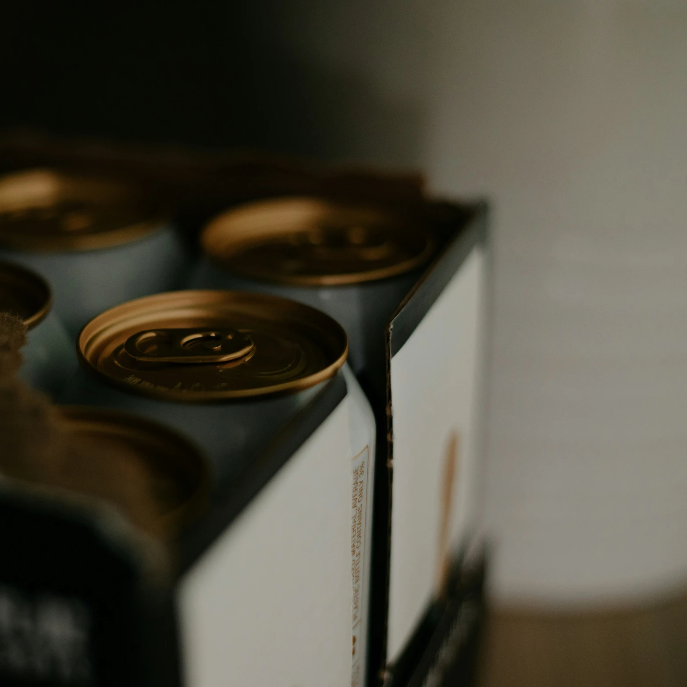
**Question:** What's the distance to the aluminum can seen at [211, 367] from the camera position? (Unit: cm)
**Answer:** 28 cm

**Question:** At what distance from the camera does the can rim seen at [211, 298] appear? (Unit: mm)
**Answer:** 299 mm

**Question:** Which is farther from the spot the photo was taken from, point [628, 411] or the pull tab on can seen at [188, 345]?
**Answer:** point [628, 411]

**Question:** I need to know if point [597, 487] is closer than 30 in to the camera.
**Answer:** yes

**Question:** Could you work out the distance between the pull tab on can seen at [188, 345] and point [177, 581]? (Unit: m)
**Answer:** 0.08 m

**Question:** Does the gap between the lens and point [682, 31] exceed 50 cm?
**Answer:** no

